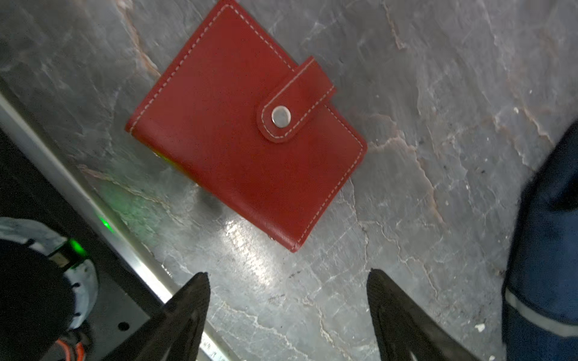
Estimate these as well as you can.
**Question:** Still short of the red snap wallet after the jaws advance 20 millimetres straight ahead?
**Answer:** yes

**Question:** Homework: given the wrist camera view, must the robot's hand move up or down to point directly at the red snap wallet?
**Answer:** up

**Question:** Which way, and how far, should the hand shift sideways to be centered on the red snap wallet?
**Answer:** left 22 millimetres

